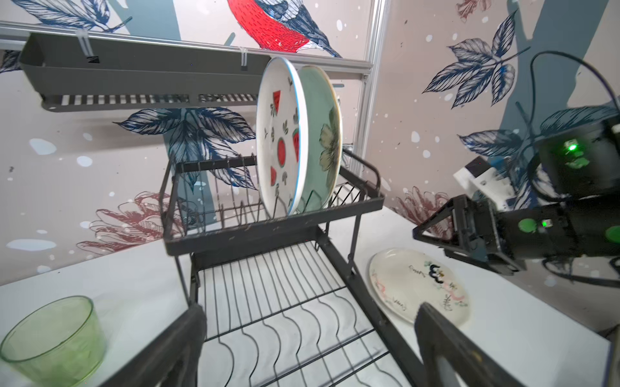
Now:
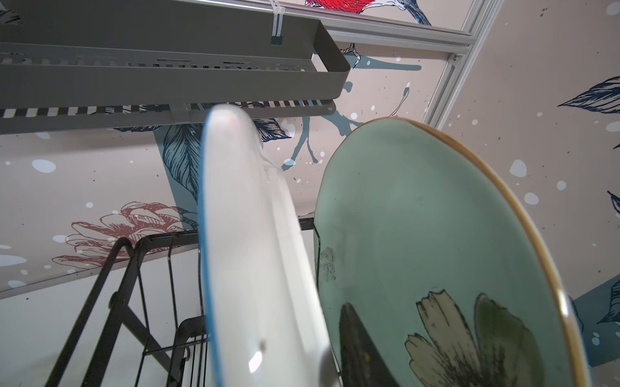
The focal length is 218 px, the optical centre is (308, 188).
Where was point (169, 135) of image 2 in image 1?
[173, 137]
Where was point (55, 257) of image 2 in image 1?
[79, 242]
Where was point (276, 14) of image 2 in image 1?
[243, 53]
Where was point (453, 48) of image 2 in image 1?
[361, 70]
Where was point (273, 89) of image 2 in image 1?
[245, 86]
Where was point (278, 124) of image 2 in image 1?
[250, 128]
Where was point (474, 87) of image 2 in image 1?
[380, 93]
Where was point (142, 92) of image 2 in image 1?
[176, 87]
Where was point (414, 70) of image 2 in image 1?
[340, 87]
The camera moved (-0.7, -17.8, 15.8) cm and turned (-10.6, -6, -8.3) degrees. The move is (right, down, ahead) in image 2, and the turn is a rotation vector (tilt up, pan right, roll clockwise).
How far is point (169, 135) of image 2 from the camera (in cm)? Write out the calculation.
In image 1: (173, 137)
Lens distortion: small
With the camera's turn undone = (173, 137) rotated by (10.6, 6, 8.3) degrees = (206, 78)
Parallax in y = 78 − 135 = -57 px
Pixels from centre = 78 − 188 = -110 px
Depth = (focal length × move down − pixels from centre × move ahead) ÷ parallax = (218 × (-17.8) − (-110) × 15.8) ÷ (-57) = (-3880.4 − (-1738)) ÷ (-57) = -2142.4 ÷ (-57) = 37.6 cm
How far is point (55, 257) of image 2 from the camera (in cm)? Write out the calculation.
In image 1: (79, 242)
Lens distortion: small
With the camera's turn undone = (79, 242) rotated by (10.6, 6, 8.3) degrees = (123, 169)
Parallax in y = 169 − 257 = -88 px
Pixels from centre = 169 − 188 = -19 px
Depth = (focal length × move down − pixels from centre × move ahead) ÷ parallax = (218 × (-17.8) − (-19) × 15.8) ÷ (-88) = (-3880.4 − (-300.2)) ÷ (-88) = -3580.2 ÷ (-88) = 40.7 cm
